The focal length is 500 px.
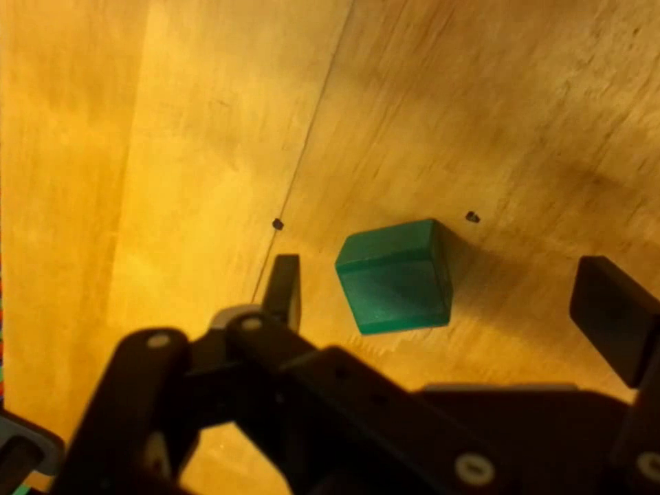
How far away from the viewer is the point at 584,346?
0.225 m

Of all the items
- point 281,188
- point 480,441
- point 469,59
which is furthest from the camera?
point 281,188

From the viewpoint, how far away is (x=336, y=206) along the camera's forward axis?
0.227 m

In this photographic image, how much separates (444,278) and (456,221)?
26mm

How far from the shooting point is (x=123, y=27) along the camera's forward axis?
0.710 feet

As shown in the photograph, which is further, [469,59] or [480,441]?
[469,59]

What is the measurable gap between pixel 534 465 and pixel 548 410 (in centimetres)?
1.4

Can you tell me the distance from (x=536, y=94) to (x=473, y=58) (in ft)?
0.089

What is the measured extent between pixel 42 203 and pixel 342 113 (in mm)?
174

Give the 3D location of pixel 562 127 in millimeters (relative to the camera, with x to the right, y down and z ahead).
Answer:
(87, -45, 187)

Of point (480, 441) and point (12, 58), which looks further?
point (12, 58)

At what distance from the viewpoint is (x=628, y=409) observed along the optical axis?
0.087m

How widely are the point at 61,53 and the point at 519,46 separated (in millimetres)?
194

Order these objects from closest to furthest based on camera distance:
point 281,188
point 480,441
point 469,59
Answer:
point 480,441
point 469,59
point 281,188

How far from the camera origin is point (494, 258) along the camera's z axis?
0.715 ft

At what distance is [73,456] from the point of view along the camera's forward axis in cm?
7.9

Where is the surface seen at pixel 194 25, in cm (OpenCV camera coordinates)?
(-5.5, -9.0, 20.8)

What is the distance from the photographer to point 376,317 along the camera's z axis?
206mm

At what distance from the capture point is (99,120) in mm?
241

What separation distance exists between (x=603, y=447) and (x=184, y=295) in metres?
0.234

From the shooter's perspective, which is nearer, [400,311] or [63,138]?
[400,311]

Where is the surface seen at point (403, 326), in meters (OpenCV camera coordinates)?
(0.030, 0.032, 0.205)

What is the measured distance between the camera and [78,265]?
0.289 metres
